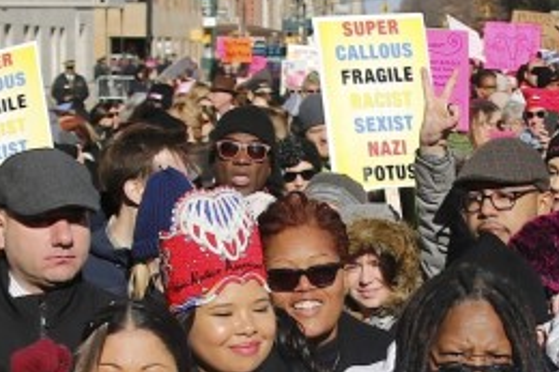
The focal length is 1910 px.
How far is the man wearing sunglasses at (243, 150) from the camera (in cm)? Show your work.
Endpoints: (243, 105), (244, 195)
True size ≈ 36.7 cm
Size in the image = sqrt((244 - 243)^2 + (195 - 105)^2) = 90 px
Depth = focal length * true size / size in the image = 1910 * 36.7 / 90 = 778.9 cm
